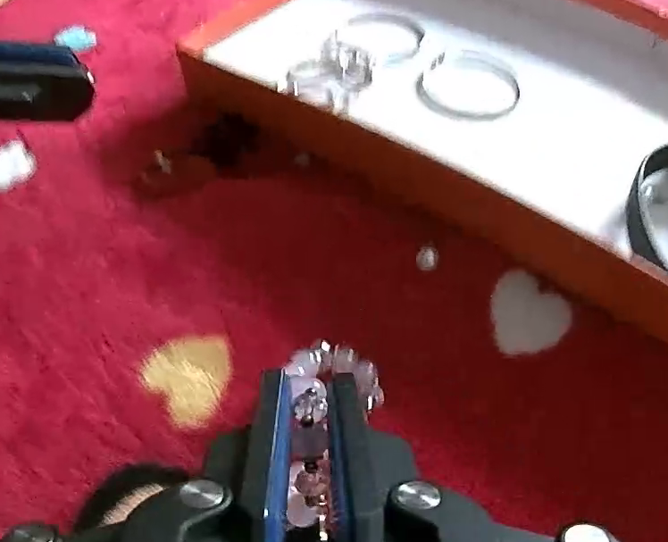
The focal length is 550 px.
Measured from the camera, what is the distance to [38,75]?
0.145 meters

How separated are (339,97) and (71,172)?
127mm

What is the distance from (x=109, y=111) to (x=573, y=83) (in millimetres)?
233

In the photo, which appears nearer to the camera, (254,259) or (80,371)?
(80,371)

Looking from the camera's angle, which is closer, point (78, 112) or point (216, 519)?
point (216, 519)

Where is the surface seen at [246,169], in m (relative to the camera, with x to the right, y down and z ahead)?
(-0.035, -0.041, 0.218)

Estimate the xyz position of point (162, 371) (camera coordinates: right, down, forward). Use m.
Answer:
(-0.054, 0.032, 0.167)

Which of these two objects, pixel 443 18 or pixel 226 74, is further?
pixel 443 18

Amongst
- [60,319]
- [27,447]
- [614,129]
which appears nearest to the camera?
[27,447]

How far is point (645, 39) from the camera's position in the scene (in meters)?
0.256

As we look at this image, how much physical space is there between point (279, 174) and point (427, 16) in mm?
149

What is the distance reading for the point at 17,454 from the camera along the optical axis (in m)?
0.149

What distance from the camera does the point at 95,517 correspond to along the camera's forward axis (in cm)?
13.9

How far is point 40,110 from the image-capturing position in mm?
151

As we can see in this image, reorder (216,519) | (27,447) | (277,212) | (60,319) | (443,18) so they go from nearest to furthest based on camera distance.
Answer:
(216,519)
(27,447)
(60,319)
(277,212)
(443,18)

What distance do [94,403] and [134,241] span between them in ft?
0.215

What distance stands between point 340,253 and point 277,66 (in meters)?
0.123

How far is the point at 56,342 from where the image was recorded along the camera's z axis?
0.173 m

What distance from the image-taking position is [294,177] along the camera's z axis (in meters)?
0.214

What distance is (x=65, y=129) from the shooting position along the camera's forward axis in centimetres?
24.1

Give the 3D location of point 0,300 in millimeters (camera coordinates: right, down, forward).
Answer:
(-127, 13, 183)

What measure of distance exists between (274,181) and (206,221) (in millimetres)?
32

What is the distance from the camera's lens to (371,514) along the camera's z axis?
78 mm
